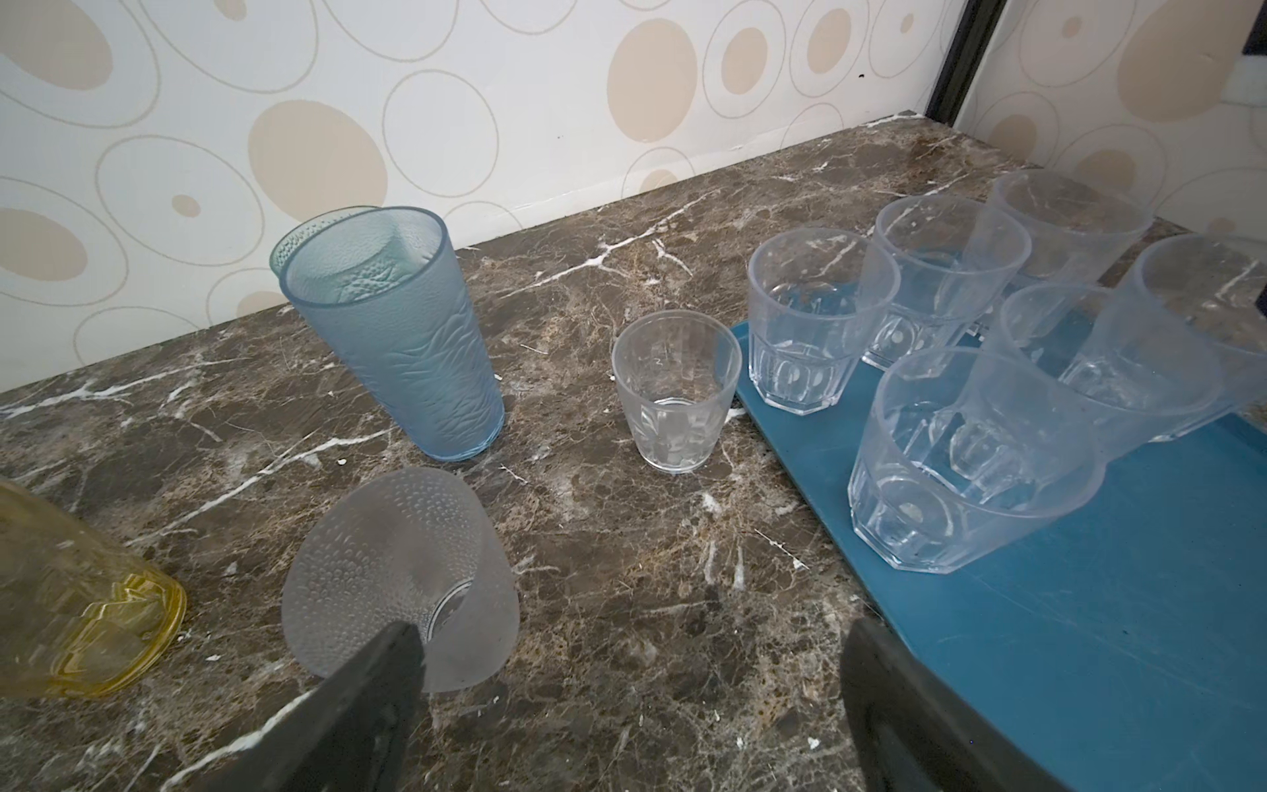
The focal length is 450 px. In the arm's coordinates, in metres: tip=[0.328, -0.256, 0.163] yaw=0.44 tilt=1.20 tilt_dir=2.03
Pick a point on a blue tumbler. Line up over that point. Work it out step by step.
Blue tumbler: at (371, 276)
Where the gripper would land: (647, 740)
Gap right in the image ≈ -0.153 m
Gap up in the image ≈ 0.197 m
Image right, in the arm's axes = (cos(yaw), sin(yaw)) = (cos(0.44), sin(0.44)) = (0.905, 0.426)
Image up, in the arm's axes = (-sin(yaw), cos(yaw)) = (-0.426, 0.905)
Move = gap right × image right + gap up × image up = -0.153 × (0.905, 0.426) + 0.197 × (-0.426, 0.905) = (-0.222, 0.113) m
New position = tip + move = (0.328, -0.256) + (-0.222, 0.113) = (0.106, -0.143) m
Distance to move = √((-0.222)² + 0.113²) = 0.249 m
Lined up to begin with (within 0.02 m)? 0.249 ≥ 0.02, so no
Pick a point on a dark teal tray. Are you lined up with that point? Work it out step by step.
Dark teal tray: at (1097, 636)
Where the gripper would land: (647, 740)
Gap right in the image ≈ 0.222 m
Gap up in the image ≈ 0.036 m
Image right, in the arm's axes = (cos(yaw), sin(yaw)) = (cos(0.44), sin(0.44)) = (0.905, 0.426)
Image up, in the arm's axes = (-sin(yaw), cos(yaw)) = (-0.426, 0.905)
Move = gap right × image right + gap up × image up = 0.222 × (0.905, 0.426) + 0.036 × (-0.426, 0.905) = (0.186, 0.127) m
New position = tip + move = (0.328, -0.256) + (0.186, 0.127) = (0.514, -0.129) m
Distance to move = √(0.186² + 0.127²) = 0.225 m
Lined up (within 0.02 m)? 0.225 ≥ 0.02, so no
